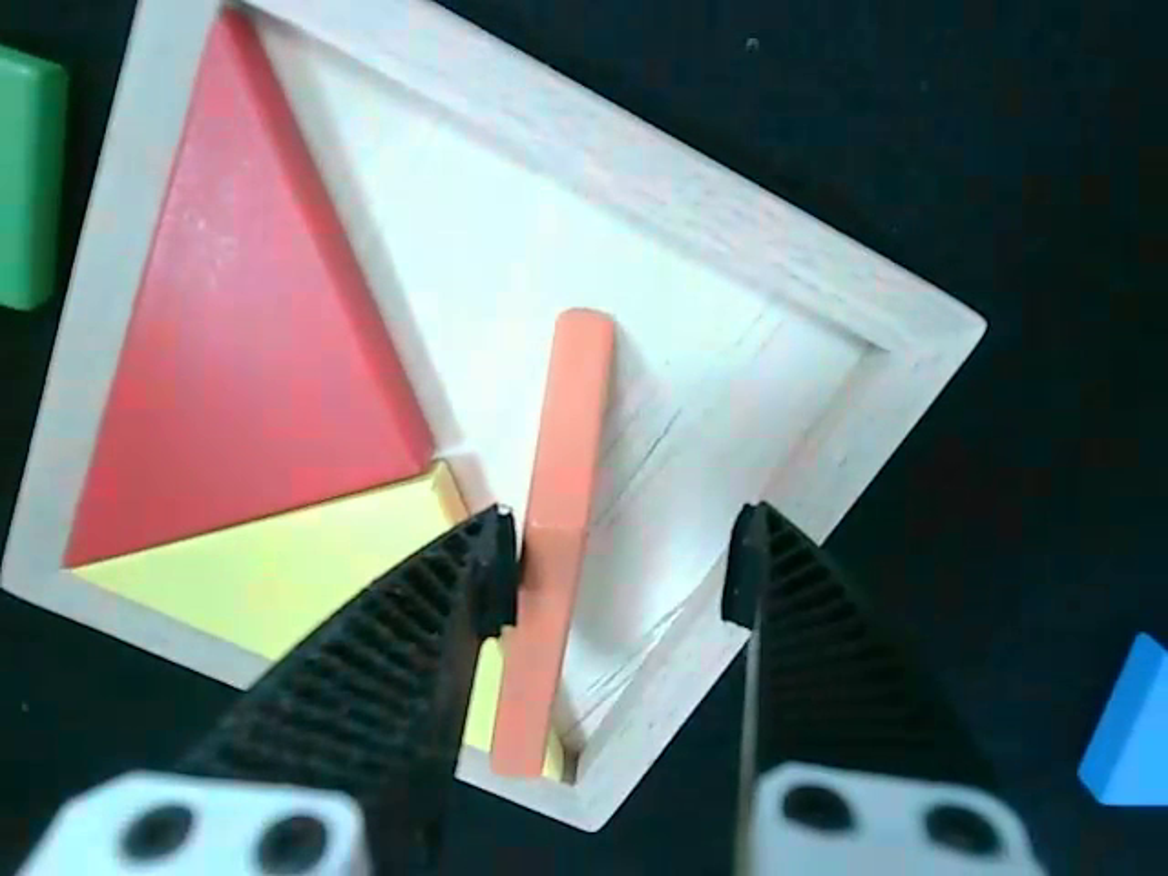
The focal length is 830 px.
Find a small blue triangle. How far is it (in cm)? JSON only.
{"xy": [1125, 761], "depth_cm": 14.8}
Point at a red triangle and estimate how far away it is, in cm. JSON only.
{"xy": [261, 400], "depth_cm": 12.6}
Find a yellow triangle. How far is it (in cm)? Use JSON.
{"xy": [252, 584], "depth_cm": 14.7}
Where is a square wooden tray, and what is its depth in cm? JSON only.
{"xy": [504, 199], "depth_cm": 12.0}
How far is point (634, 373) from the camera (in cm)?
13.1
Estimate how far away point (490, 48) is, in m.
0.110
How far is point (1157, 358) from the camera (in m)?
0.128
